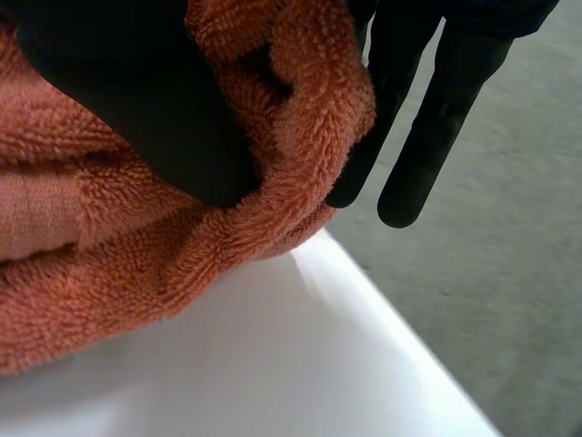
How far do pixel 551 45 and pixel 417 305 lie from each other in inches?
17.85

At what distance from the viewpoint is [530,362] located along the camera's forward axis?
742 millimetres

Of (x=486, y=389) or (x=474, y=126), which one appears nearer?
(x=474, y=126)

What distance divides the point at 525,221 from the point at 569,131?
15.9 centimetres

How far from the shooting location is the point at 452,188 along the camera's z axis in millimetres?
569

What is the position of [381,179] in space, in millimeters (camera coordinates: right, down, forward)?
(142, -54, 543)

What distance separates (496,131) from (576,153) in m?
0.17

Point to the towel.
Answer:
(110, 238)

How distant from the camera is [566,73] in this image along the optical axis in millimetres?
542

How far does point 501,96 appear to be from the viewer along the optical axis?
0.54 meters

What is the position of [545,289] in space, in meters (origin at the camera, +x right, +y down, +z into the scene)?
(0.490, 0.140, 0.676)

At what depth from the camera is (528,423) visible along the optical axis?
32.04 inches

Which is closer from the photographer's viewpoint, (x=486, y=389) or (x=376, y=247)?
(x=376, y=247)

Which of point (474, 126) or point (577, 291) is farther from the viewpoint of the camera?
point (577, 291)

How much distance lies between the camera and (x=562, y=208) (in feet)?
2.04

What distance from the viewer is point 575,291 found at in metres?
0.69

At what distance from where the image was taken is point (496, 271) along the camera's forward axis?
25.21 inches

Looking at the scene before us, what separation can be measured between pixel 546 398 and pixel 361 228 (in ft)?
2.12
